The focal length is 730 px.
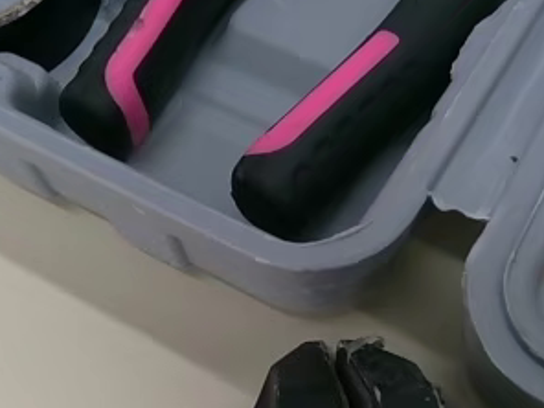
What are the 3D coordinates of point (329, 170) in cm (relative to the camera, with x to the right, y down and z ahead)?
(0.8, -0.4, 10.1)

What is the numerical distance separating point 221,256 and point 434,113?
1.47 inches

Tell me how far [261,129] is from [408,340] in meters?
0.04

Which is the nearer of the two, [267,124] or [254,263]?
[254,263]

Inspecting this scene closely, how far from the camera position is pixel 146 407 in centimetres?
9.7

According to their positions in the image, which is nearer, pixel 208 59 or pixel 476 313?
pixel 476 313

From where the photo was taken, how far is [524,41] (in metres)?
0.11

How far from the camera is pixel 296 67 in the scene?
11.8 centimetres

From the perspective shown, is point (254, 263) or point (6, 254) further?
point (6, 254)

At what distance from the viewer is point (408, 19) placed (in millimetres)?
113

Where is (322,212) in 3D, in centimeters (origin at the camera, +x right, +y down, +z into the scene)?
(0.7, 0.1, 10.3)

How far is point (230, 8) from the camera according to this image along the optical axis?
0.415ft

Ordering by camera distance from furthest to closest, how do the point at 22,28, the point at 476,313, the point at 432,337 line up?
the point at 22,28
the point at 432,337
the point at 476,313

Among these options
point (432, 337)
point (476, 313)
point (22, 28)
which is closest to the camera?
point (476, 313)

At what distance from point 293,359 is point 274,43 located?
5.5 centimetres

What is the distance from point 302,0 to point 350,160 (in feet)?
0.12

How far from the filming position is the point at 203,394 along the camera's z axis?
0.319ft

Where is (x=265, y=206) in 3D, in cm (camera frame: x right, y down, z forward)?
(-0.1, 0.1, 9.9)

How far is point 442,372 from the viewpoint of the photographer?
9.9 centimetres

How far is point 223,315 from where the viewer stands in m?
0.10

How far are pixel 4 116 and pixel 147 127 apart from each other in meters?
0.02

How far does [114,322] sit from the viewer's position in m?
0.10

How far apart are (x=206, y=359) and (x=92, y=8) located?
0.225 feet
